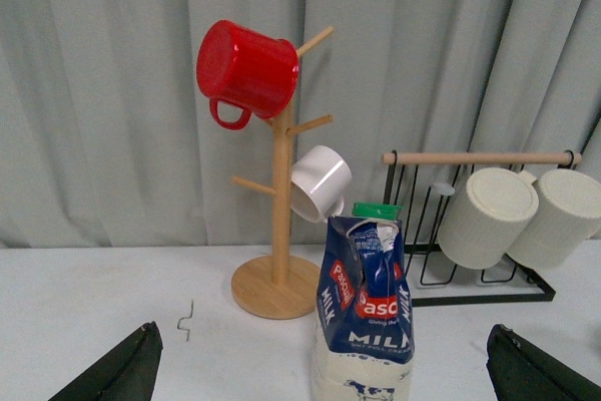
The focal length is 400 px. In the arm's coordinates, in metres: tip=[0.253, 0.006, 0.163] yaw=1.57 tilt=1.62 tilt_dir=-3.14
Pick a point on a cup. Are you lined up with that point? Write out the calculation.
Cup: at (245, 68)
Where the gripper would land, going straight down: below the picture
Gap right in the picture ≈ -0.038 m
Gap up in the picture ≈ 0.278 m
Picture right, in the arm's axes = (cos(yaw), sin(yaw)) = (cos(1.57), sin(1.57)) = (0.001, 1.000)
Picture up, in the arm's axes = (-sin(yaw), cos(yaw)) = (-1.000, 0.001)
Move = gap right × picture right + gap up × picture up = -0.038 × (0.001, 1.000) + 0.278 × (-1.000, 0.001) = (-0.278, -0.038) m
Target = tip + move = (0.253, 0.006) + (-0.278, -0.038) = (-0.025, -0.032) m
Length of the move = √((-0.278)² + (-0.038)²) = 0.281 m
Lined up (within 0.02 m)? 0.281 ≥ 0.02, so no
